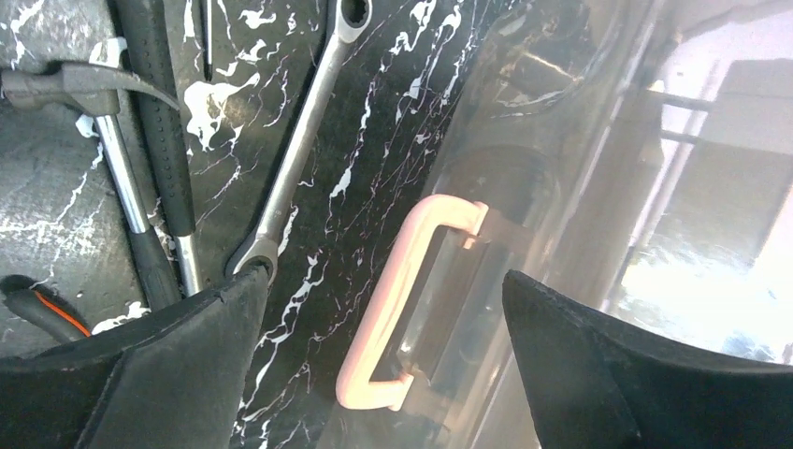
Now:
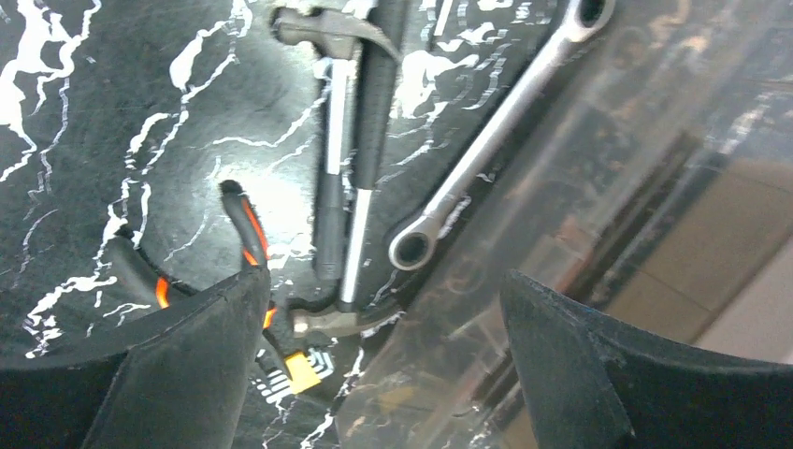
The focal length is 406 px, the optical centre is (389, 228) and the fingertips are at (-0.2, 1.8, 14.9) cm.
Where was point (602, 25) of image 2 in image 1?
[368, 23]
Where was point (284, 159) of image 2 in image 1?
[75, 233]
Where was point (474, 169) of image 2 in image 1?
[292, 180]
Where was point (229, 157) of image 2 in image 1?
[0, 252]
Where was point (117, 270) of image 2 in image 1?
out of view
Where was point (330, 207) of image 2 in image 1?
[151, 266]
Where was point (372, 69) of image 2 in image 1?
[149, 116]
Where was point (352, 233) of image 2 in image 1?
[186, 281]
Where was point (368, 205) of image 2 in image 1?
[193, 250]
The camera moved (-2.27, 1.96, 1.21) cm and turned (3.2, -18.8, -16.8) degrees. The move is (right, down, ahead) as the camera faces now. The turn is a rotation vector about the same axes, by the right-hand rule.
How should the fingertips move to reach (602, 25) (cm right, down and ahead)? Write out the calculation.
Same point in image 1: (368, 23)
Lens distortion: too large to triangulate
Depth by eye ≈ 26.8 cm
Right of the camera ≈ 14.3 cm
Down from the camera ≈ -13.6 cm
From the fingertips = (right, down, depth) - fingertips = (14.3, -13.6, 26.8) - (-0.2, 1.8, 14.9) = (14.5, -15.4, 11.9) cm
Between the fingers? no
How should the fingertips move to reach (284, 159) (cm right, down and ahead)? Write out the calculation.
Same point in image 1: (75, 233)
Lens distortion: small
Without the rotation = (75, 233) rotated by (-3.2, 18.8, 16.8) degrees = (255, 194)
Parallax in y = 194 - 159 = 35 px
Pixels from centre = 194 - 228 = -34 px
Depth = (focal length * move down - pixels from centre * move ahead) / parallax = (406 * 1.96 - (-34) * 1.21) / 35 = (795.76 - (-41.14)) / 35 = 836.9 / 35 = 23.9 cm
Right of the camera = (x - centre x) * depth / focal length = (284 - 389) * 23.9 / 406 = -6.2 cm
Down from the camera = (y - centre y) * depth / focal length = (159 - 228) * 23.9 / 406 = -4.1 cm
From the fingertips = (right, down, depth) - fingertips = (-6.2, -4.1, 23.9) - (-0.2, 1.8, 14.9) = (-6.0, -5.9, 9.0) cm
Between the fingers? no
